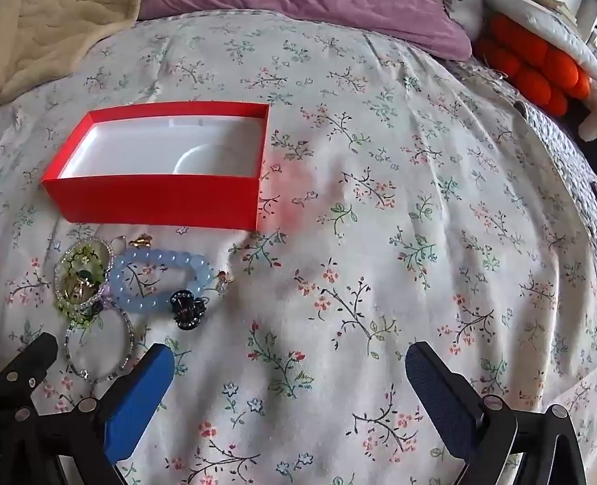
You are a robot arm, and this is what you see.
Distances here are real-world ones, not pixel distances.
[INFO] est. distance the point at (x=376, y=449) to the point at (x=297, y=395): 65 mm
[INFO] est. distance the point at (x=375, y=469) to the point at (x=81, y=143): 347 mm
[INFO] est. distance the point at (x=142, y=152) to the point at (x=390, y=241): 218 mm
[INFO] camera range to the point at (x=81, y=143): 183 mm
